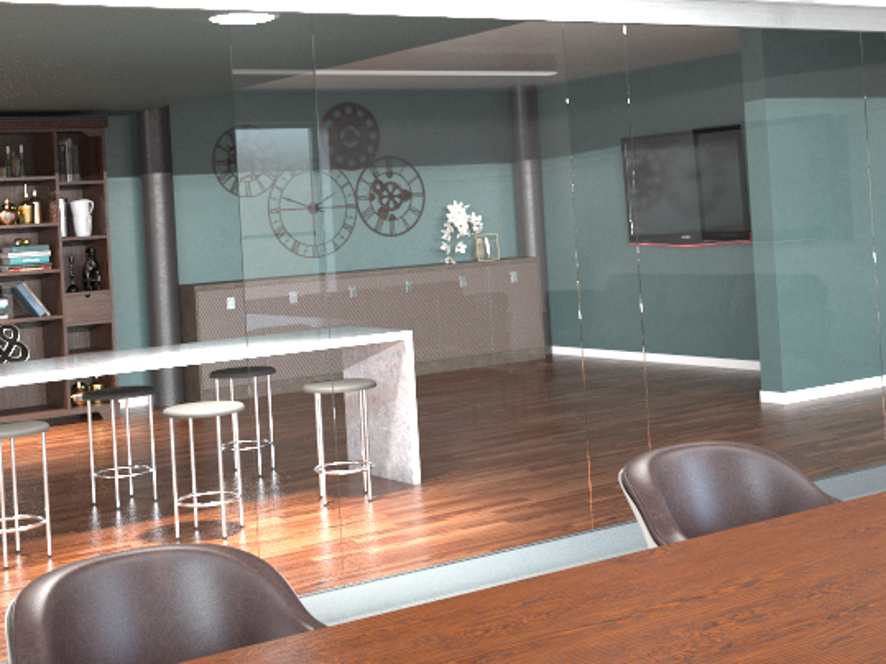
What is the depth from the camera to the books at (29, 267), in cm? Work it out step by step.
Opposite edges: (0, 267), (52, 266)
Physical span across the view ≈ 34.0 cm
Apparent span = √((52 − 0)² + (267 − 266)²) = 52 px
Focal length ≈ 1460 px
Depth = focal length × physical span / apparent span = 1460 × 34.0 / 52 = 954.6 cm
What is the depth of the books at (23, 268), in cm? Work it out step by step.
Opposite edges: (0, 270), (51, 267)
Physical span across the view ≈ 33.8 cm
Apparent span = √((51 − 0)² + (270 − 267)²) = 51 px
Depth = focal length × physical span / apparent span = 1460 × 33.8 / 51 = 967.6 cm
